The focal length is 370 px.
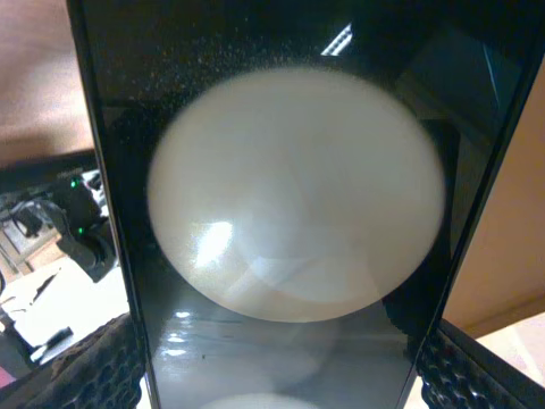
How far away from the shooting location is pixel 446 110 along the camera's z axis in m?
0.062

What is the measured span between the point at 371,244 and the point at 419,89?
3.0 centimetres

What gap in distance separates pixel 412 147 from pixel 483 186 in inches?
0.64

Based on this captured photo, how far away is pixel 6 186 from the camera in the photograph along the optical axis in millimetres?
428

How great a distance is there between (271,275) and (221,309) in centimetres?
1.6

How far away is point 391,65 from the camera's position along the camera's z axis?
5.9 centimetres

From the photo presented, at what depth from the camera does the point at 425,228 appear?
0.233 feet

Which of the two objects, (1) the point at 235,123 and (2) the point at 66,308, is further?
(2) the point at 66,308

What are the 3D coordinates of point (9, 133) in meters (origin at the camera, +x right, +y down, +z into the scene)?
(-0.257, -0.069, 0.369)

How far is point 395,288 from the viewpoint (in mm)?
78

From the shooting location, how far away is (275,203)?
0.069 m

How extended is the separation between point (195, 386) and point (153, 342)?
2.0 cm

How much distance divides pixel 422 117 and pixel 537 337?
2446mm

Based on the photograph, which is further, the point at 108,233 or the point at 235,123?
the point at 108,233

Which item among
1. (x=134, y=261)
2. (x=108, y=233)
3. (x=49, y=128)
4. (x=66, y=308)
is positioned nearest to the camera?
(x=134, y=261)

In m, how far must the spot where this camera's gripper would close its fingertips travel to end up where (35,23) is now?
0.276

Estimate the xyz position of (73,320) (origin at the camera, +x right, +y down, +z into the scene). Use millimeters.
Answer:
(-302, 177, 570)

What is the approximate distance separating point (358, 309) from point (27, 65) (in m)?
0.321

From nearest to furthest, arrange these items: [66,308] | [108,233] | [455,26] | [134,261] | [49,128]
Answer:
[455,26] → [134,261] → [49,128] → [108,233] → [66,308]

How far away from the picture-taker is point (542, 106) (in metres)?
0.756

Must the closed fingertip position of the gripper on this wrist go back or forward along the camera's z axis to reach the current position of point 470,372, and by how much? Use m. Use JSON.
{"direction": "back", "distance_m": 0.025}

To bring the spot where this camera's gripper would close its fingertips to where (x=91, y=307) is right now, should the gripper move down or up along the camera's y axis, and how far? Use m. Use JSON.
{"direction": "down", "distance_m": 0.117}

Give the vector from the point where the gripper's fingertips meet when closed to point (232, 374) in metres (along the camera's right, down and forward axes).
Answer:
(-0.014, 0.010, 0.000)

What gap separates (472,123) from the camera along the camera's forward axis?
6.2cm

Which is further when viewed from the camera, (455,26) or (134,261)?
(134,261)

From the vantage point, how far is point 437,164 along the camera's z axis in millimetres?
66

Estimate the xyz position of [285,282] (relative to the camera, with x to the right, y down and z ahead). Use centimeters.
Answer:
(0.3, 1.6, 7.7)
